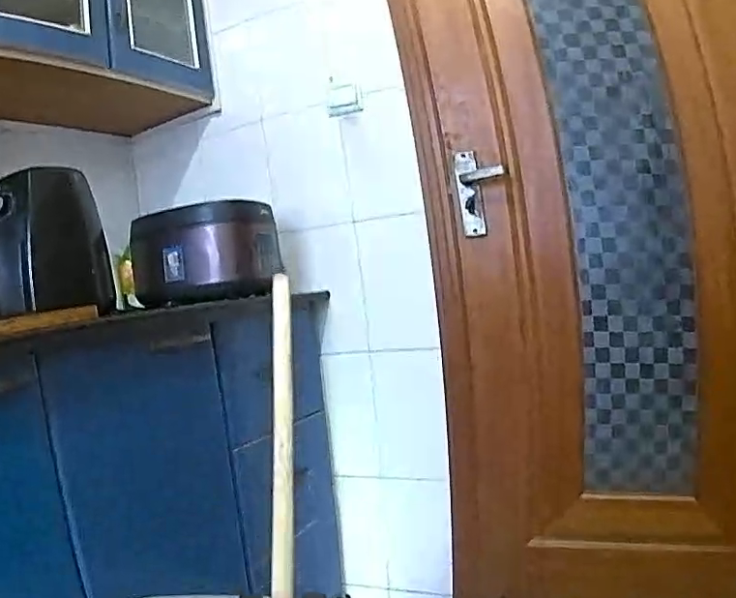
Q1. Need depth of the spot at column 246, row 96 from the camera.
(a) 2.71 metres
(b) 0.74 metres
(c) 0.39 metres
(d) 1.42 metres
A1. (d)

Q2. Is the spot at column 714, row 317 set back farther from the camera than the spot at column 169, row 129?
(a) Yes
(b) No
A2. (b)

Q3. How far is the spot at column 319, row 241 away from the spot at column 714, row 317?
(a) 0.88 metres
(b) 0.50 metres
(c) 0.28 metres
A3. (a)

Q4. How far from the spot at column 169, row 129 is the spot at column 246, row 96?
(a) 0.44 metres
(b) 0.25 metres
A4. (b)

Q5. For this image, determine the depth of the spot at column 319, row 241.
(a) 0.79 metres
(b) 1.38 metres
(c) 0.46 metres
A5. (b)

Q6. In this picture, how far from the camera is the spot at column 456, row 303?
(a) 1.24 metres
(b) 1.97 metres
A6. (a)

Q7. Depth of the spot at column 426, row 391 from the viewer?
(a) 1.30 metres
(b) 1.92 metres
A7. (a)

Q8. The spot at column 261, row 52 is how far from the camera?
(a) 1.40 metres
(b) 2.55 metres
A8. (a)

